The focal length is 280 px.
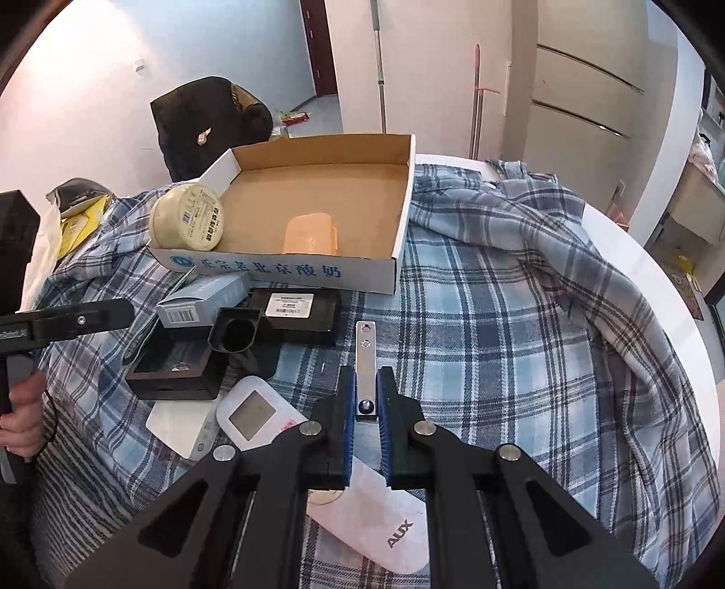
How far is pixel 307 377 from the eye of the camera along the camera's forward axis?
0.169m

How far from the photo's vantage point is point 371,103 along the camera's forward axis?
1.279 metres

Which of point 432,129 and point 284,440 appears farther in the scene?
point 432,129

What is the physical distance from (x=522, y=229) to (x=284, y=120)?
10.726 feet

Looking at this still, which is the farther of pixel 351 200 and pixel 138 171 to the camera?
pixel 138 171

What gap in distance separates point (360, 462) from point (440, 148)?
1.688 metres

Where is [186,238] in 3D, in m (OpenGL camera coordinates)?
(-0.153, 0.056, -0.205)

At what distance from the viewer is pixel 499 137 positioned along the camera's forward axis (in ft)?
4.040

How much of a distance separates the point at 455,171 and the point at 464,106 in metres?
1.325

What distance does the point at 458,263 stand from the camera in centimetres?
21.5

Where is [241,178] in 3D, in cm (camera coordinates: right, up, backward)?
(-16.0, 16.5, -32.2)

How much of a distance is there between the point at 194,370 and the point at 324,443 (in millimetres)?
99

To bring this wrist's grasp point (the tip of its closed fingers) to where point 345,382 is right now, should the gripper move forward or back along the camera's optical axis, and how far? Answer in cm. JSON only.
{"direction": "back", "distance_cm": 2.4}

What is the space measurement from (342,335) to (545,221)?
0.191 meters

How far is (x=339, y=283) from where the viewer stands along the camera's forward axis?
7.85 inches

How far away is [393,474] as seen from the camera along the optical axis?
6.4cm

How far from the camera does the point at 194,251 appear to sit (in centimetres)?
19.8

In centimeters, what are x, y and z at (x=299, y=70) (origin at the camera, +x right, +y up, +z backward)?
(-85.3, 321.2, -279.8)

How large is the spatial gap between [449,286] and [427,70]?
1486 millimetres

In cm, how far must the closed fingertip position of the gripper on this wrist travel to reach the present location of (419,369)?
5.0

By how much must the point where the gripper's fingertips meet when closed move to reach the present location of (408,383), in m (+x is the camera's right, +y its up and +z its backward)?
(0.027, -0.012, -0.031)

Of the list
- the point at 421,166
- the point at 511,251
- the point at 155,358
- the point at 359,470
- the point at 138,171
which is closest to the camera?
the point at 359,470

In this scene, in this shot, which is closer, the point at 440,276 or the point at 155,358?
the point at 155,358

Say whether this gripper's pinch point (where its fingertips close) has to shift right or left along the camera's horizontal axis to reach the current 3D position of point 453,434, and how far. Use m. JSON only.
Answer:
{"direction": "right", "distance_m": 0.027}

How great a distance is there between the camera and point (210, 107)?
38.75 inches

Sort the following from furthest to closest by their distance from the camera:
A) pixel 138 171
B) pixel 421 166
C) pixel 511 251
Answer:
pixel 138 171 > pixel 421 166 > pixel 511 251

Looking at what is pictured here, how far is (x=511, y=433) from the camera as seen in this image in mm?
133
